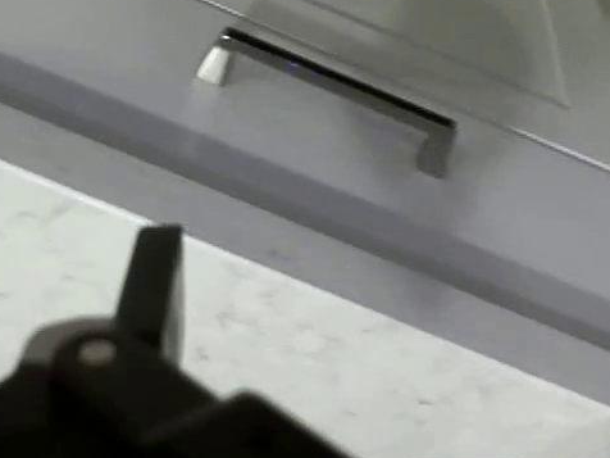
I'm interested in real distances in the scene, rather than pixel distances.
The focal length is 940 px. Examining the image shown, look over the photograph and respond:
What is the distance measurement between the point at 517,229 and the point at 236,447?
0.434 metres

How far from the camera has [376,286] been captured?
1.293 feet

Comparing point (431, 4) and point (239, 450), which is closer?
point (239, 450)

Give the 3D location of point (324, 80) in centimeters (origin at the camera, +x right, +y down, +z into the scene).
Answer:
(1.1, -8.3, 51.7)

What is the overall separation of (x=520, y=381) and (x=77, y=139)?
0.209 meters

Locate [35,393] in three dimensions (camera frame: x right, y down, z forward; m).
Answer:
(-0.033, 0.020, 0.114)

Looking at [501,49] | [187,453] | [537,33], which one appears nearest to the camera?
[187,453]

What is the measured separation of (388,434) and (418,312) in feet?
0.207

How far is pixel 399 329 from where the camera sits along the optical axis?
1.266 feet

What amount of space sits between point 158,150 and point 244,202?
0.223 ft

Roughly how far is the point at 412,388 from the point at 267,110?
0.583ft

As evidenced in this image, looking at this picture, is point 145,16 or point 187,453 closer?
point 187,453

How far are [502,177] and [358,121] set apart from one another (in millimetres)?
91

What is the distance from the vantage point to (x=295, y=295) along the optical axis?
1.252 feet

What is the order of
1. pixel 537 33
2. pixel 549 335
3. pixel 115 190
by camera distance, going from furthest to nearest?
pixel 537 33 > pixel 549 335 > pixel 115 190

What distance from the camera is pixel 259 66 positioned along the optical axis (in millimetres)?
538

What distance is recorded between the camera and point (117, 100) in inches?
18.22

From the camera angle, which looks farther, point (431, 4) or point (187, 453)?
point (431, 4)

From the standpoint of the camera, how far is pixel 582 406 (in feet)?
1.306

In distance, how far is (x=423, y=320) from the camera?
38.9 centimetres

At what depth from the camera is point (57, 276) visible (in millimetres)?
390

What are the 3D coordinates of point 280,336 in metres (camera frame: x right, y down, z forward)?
(-0.011, 0.044, 0.395)

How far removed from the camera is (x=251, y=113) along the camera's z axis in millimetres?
501
